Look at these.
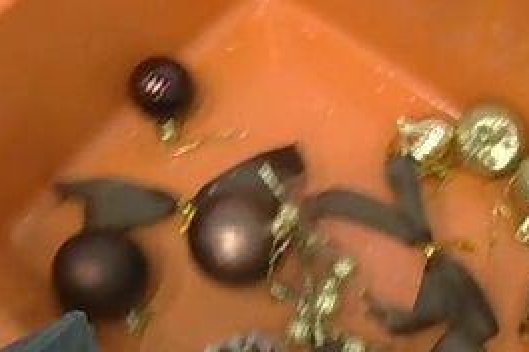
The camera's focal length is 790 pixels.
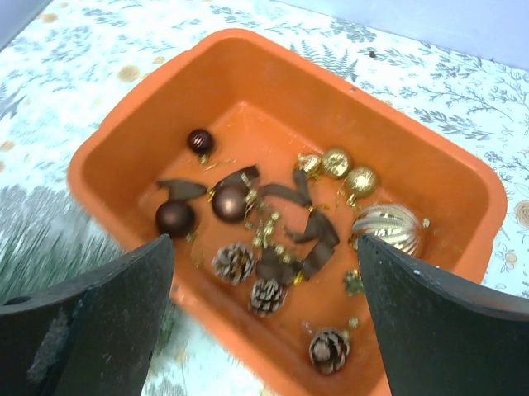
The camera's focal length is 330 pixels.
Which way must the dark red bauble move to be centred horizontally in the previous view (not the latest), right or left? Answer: right
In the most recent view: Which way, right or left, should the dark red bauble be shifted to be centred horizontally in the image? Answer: right
